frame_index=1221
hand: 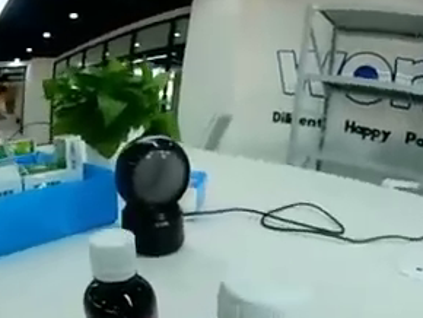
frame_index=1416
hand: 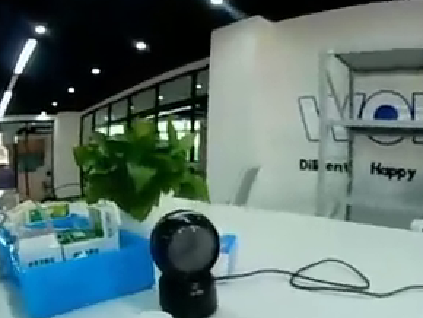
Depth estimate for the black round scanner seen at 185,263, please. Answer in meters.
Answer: approx. 0.368m
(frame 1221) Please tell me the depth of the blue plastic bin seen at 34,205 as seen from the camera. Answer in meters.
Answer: approx. 0.361m
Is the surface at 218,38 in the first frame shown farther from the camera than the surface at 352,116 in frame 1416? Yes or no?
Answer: yes
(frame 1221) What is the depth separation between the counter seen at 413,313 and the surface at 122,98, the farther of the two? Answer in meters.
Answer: approx. 0.460m
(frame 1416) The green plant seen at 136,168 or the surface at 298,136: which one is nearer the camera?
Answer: the green plant seen at 136,168
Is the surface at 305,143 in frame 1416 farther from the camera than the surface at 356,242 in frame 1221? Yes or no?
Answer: yes
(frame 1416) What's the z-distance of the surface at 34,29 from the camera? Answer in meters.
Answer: approx. 3.207m
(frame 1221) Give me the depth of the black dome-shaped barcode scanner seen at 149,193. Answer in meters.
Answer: approx. 0.351m
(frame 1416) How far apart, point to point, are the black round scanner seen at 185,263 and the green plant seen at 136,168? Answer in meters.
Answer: approx. 0.377m
